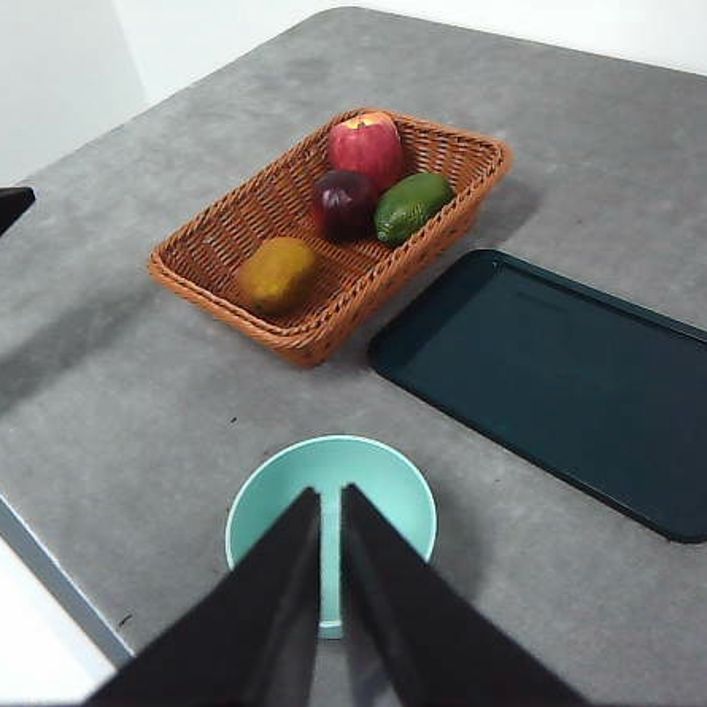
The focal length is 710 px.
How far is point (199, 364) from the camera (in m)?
0.581
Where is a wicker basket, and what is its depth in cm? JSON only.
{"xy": [223, 270], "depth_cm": 63.7}
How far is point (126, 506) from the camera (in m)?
0.496
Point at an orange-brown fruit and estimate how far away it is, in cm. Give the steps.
Position in the image: (278, 274)
Opposite edges: (254, 252), (302, 300)
Size in pixels = √((302 - 254)² + (300 - 252)²) = 68 px
Physical size ≈ 5.5 cm
Distance from the camera = focal length · physical size / size in pixels = 710 · 5.5 / 68 = 57.4 cm
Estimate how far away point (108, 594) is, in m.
0.451
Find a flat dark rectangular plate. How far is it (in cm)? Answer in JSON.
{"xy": [593, 390], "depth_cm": 49.8}
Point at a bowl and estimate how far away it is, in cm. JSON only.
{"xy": [402, 507], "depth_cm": 43.3}
